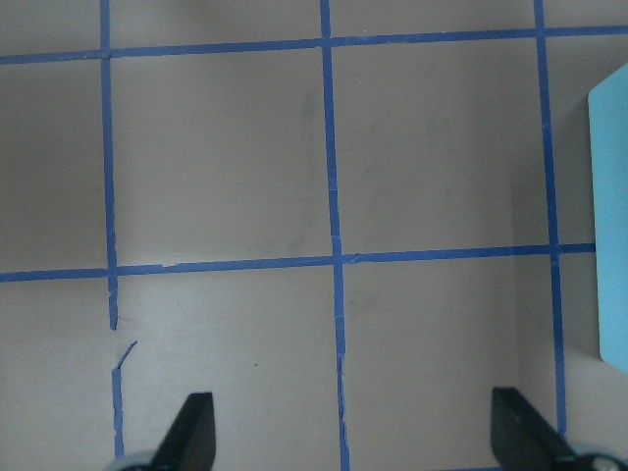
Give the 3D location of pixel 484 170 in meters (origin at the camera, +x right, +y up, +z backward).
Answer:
(0.181, 0.069, -0.500)

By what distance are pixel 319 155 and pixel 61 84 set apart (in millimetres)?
295

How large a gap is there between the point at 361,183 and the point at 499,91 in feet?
0.602

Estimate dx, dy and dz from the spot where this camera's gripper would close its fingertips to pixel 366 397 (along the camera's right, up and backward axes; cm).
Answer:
(4.0, -12.1, -33.7)

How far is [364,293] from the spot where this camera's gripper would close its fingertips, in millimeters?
341

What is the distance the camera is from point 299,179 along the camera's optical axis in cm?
49.9

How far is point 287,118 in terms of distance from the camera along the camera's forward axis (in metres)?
0.499

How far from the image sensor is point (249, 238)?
49.8cm

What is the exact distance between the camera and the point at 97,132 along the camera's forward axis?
1.632 ft

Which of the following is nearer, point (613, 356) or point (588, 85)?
point (613, 356)

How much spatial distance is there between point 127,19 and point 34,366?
0.396m

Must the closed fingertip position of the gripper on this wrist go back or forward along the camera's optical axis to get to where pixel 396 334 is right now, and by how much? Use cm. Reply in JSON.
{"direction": "forward", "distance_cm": 33.8}

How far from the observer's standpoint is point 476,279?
49.9 centimetres

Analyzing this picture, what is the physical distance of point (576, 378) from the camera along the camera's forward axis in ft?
1.634

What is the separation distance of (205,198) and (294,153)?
0.360 ft

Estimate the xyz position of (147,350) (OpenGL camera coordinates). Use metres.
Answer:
(-0.189, -0.130, -0.496)

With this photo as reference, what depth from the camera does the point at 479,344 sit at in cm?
49.8

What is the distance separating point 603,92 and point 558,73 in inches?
2.20

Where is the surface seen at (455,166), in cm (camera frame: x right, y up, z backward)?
(15.0, 7.3, -50.0)

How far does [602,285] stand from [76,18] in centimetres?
64.5

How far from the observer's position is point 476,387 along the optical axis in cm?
49.7

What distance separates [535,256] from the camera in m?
0.499

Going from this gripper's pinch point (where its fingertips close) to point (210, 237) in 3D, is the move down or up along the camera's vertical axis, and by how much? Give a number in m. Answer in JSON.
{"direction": "up", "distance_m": 0.054}
